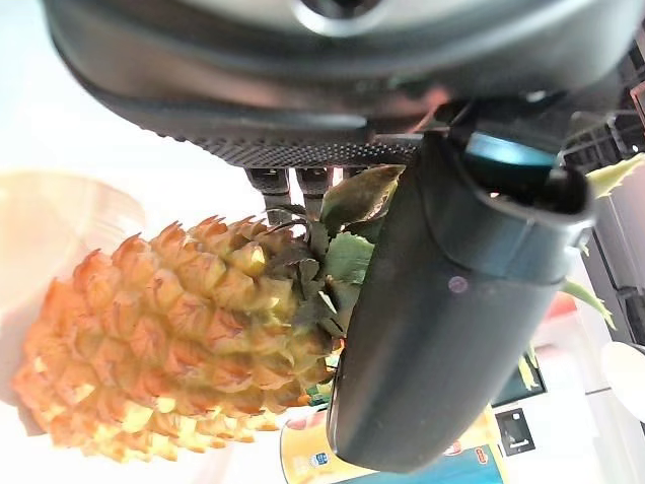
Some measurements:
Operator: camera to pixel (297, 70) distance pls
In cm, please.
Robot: 4.5 cm
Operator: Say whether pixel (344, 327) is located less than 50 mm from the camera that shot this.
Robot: No
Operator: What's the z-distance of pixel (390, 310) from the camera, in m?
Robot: 0.060 m
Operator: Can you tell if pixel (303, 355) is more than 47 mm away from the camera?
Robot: Yes
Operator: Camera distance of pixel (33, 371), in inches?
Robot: 4.7 in
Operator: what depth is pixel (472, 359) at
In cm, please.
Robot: 5.8 cm
